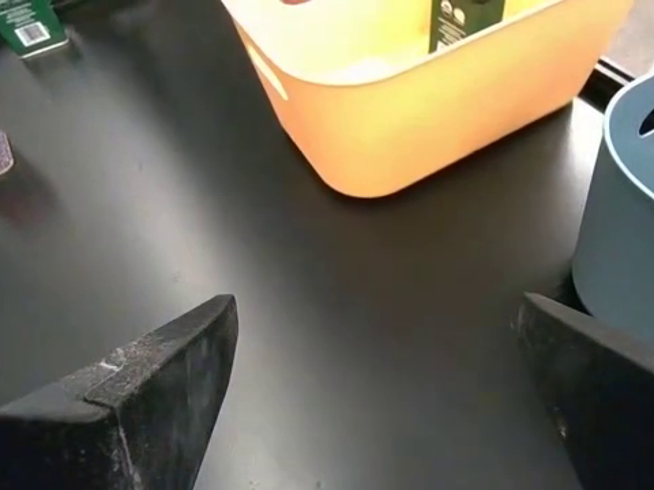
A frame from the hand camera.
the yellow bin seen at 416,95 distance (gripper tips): 173 millimeters
